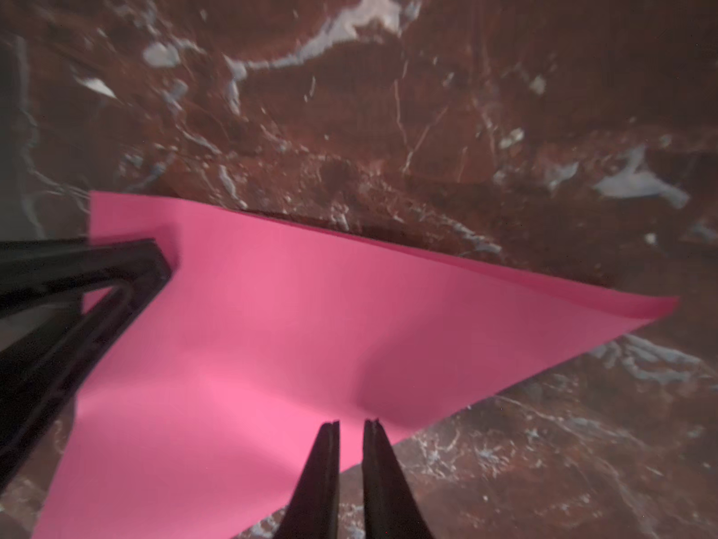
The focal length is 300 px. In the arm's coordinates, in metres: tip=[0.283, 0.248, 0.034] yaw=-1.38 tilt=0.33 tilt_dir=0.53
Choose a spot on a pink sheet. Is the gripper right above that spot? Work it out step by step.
Pink sheet: at (301, 326)
Going straight down, the gripper lands at: (357, 399)
Gap right in the picture ≈ -0.022 m
Gap up in the picture ≈ 0.026 m
Picture right, in the arm's axes = (cos(yaw), sin(yaw)) = (cos(-1.38), sin(-1.38)) = (0.190, -0.982)
Picture up, in the arm's axes = (-sin(yaw), cos(yaw)) = (0.982, 0.190)
Move = gap right × picture right + gap up × picture up = -0.022 × (0.190, -0.982) + 0.026 × (0.982, 0.190) = (0.021, 0.027) m
New position = tip + move = (0.283, 0.248) + (0.021, 0.027) = (0.304, 0.275) m
Length of the move = √(0.021² + 0.027²) = 0.034 m
Lined up (within 0.02 m)? 0.034 ≥ 0.02, so no
